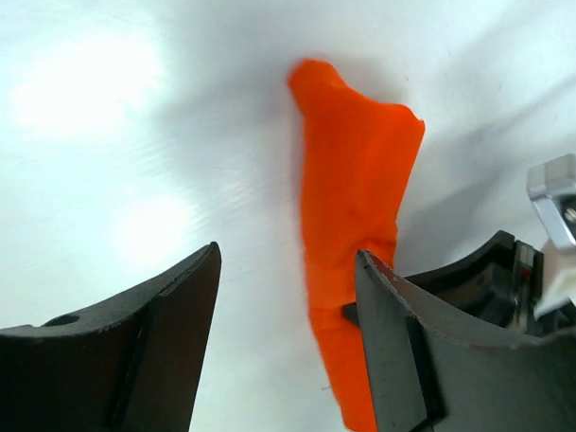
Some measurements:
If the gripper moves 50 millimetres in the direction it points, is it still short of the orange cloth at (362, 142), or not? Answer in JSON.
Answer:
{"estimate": true}
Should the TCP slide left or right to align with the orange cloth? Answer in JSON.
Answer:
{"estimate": "right"}
